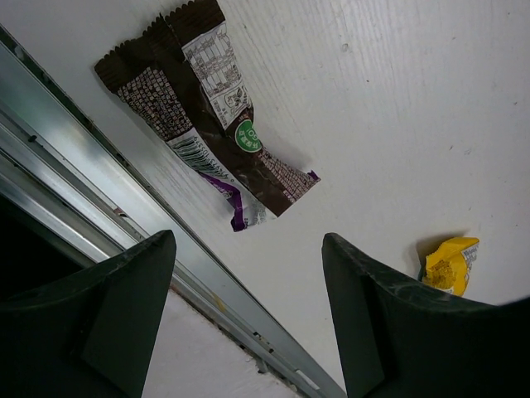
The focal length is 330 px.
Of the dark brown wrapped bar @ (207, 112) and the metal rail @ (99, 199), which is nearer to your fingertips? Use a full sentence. Between the dark brown wrapped bar @ (207, 112) and the metal rail @ (99, 199), my fingertips are closest to the dark brown wrapped bar.
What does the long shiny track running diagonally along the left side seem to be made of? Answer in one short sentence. It seems to be made of metal.
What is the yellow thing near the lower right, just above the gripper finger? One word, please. Wrapper
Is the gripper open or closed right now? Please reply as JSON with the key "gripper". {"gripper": "open"}
